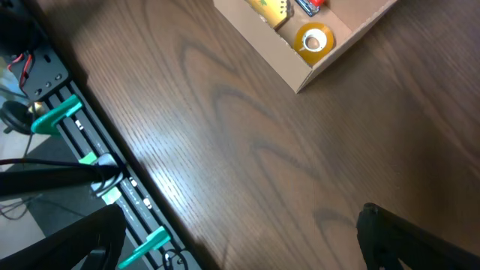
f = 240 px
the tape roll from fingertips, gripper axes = 11.2 cm to the right; 4.3 cm up; 31.8 cm forward
